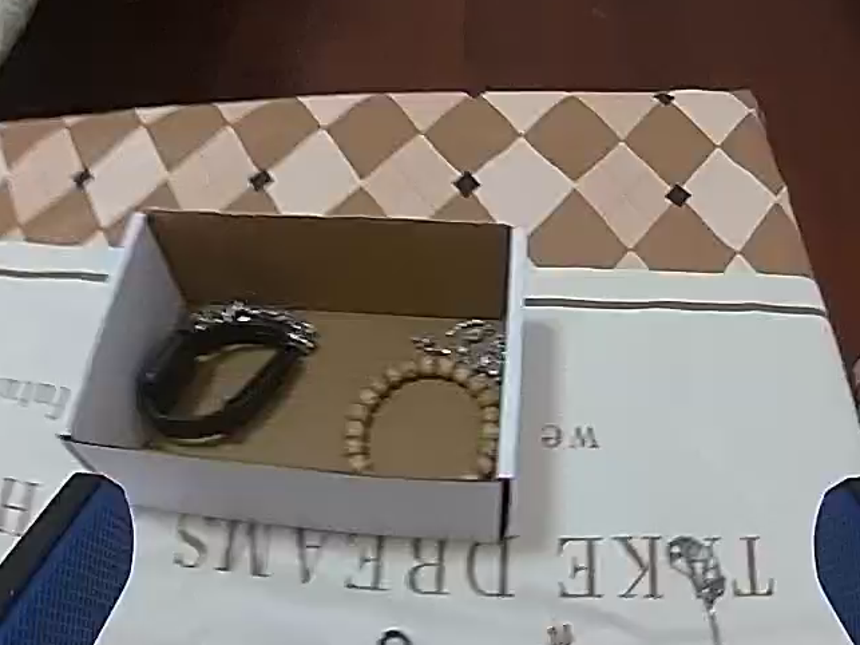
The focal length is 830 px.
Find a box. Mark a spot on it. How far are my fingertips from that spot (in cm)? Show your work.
Where the fingertips would meet: pixel (480, 472), depth ≈ 12.9 cm
Box: pixel (377, 287), depth ≈ 39.7 cm
Forward = object depth - fingertip depth = 39.7 - 12.9 = 26.8 cm
Right of the fingertips ≈ -4.7 cm
Down from the fingertips ≈ -1.6 cm
Total distance = √(forward² + right² + down²) = √(26.8² + (-4.7)² + (-1.6)²) = 27.3 cm
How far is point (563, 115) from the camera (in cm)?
50.3
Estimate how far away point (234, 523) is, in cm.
34.5
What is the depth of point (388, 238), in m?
0.37
